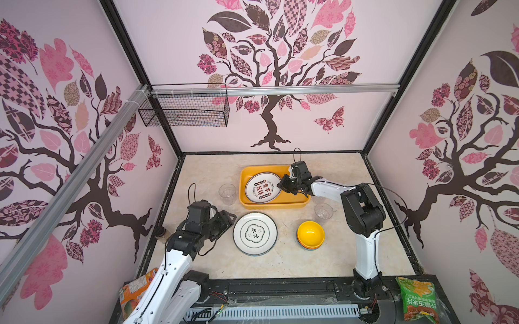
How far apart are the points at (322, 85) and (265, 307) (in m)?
0.987
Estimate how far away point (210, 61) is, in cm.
85.6
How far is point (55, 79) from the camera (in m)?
0.529
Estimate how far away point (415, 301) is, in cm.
70.1
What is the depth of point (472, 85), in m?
0.632
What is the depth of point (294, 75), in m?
0.914
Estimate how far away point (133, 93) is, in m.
0.843
